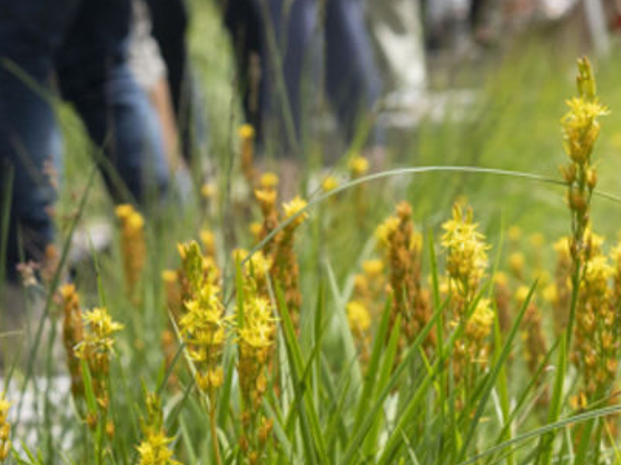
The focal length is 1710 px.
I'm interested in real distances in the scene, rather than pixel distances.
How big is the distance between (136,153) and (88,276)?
782 mm

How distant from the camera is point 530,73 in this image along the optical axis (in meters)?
5.85

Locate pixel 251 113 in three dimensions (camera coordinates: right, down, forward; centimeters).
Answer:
(-8, -17, 252)

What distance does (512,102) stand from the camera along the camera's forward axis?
4.85 metres

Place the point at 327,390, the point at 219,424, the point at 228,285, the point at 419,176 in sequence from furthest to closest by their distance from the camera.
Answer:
the point at 419,176, the point at 228,285, the point at 327,390, the point at 219,424

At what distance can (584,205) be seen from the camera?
1082 mm

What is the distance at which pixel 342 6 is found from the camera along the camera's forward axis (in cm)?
448

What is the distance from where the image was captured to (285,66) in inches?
164

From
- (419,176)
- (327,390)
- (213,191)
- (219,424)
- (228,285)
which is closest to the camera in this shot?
(219,424)

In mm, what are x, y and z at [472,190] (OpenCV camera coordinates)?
(358, -94, 3777)

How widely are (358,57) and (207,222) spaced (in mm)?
1739

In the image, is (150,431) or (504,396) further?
(504,396)

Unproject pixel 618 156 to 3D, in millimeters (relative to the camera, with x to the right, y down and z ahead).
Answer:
(966, -240, 5318)

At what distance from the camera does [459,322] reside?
50.5 inches

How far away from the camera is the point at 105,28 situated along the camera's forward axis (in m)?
4.35

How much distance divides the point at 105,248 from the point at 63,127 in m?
0.45

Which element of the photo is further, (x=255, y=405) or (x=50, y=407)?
(x=50, y=407)

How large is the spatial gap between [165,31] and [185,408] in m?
2.97

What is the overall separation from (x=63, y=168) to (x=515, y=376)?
1508 millimetres

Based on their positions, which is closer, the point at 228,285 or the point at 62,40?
the point at 228,285

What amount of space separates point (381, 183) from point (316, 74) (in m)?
0.53

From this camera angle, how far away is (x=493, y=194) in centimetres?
387

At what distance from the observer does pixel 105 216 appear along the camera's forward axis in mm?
4467
